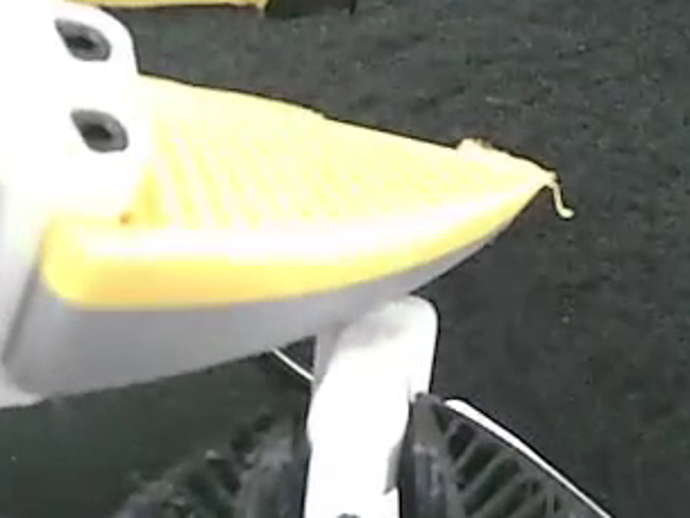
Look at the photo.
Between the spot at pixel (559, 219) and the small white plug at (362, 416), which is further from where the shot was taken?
the spot at pixel (559, 219)

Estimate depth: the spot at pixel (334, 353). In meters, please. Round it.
around 0.12 m

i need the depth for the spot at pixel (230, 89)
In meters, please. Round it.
around 0.24 m

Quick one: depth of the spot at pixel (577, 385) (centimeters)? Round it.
around 22 cm

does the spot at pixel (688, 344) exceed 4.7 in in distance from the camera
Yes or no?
yes

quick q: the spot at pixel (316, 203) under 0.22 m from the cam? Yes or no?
yes

